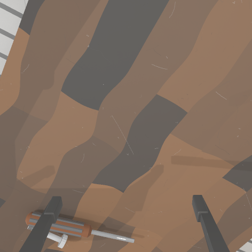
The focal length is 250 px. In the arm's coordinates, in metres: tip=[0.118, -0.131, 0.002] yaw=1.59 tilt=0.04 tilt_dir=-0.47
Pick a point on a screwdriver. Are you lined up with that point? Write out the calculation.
Screwdriver: at (73, 227)
Going straight down, the gripper lands at: (130, 149)
Offset right in the picture: about -0.064 m
Offset up in the picture: about -0.091 m
Picture right, in the arm's axes = (cos(yaw), sin(yaw)) = (cos(1.59), sin(1.59)) = (-0.019, 1.000)
Picture up, in the arm's axes = (-sin(yaw), cos(yaw)) = (-1.000, -0.019)
Move = offset right * picture right + offset up * picture up = -0.064 * (-0.019, 1.000) + (-0.091) * (-1.000, -0.019) = (0.092, -0.062) m
New position = tip + move = (0.118, -0.131) + (0.092, -0.062) = (0.210, -0.193) m
Distance to move = sqrt(0.092^2 + (-0.062)^2) = 0.111 m
Lined up (within 0.02 m)? 0.111 >= 0.02, so no
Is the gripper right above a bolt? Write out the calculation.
Bolt: at (56, 238)
Going straight down, the gripper lands at: (130, 149)
Offset right in the picture: about -0.087 m
Offset up in the picture: about -0.111 m
Picture right, in the arm's axes = (cos(yaw), sin(yaw)) = (cos(1.59), sin(1.59)) = (-0.019, 1.000)
Picture up, in the arm's axes = (-sin(yaw), cos(yaw)) = (-1.000, -0.019)
Move = offset right * picture right + offset up * picture up = -0.087 * (-0.019, 1.000) + (-0.111) * (-1.000, -0.019) = (0.113, -0.085) m
New position = tip + move = (0.118, -0.131) + (0.113, -0.085) = (0.231, -0.216) m
Distance to move = sqrt(0.113^2 + (-0.085)^2) = 0.141 m
Lined up (within 0.02 m)? 0.141 >= 0.02, so no
